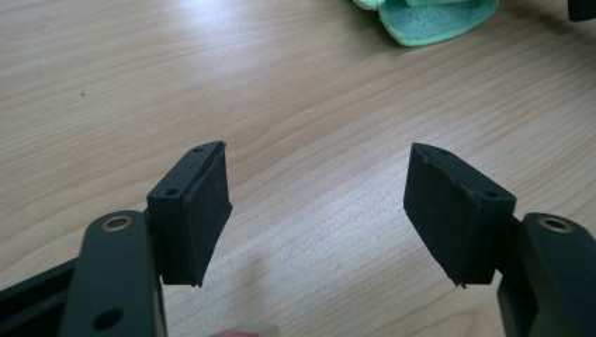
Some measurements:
est. distance point (492,91) to point (356,313) (centimeters)	16.2
est. distance point (321,193) to point (106,70) (centimeters)	16.6
est. distance point (485,16) to point (58,139) (centimeters)	29.6
point (356,313) depth estimate (centimeters)	12.2
depth at point (208,315) (centimeters)	12.2
measured depth of point (492,91) (centimeters)	19.1
